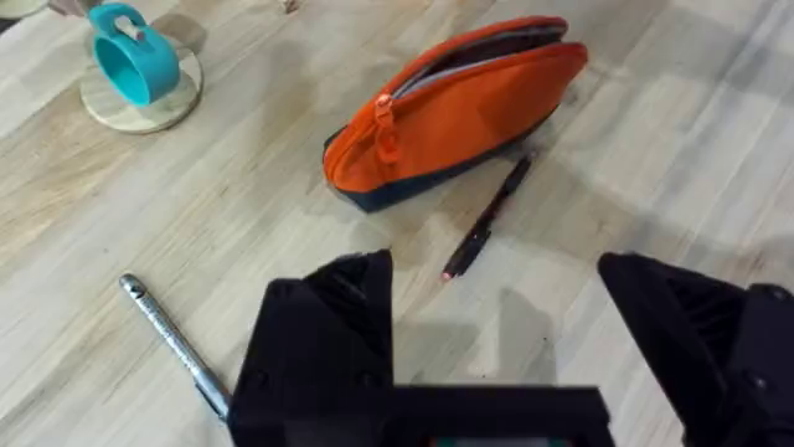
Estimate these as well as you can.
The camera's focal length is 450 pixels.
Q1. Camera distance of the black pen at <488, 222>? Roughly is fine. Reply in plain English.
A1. 38 centimetres or so.

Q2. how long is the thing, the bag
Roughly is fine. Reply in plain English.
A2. 22 centimetres or so.

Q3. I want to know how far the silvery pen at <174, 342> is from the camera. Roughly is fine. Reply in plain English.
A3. 34 centimetres from the camera.

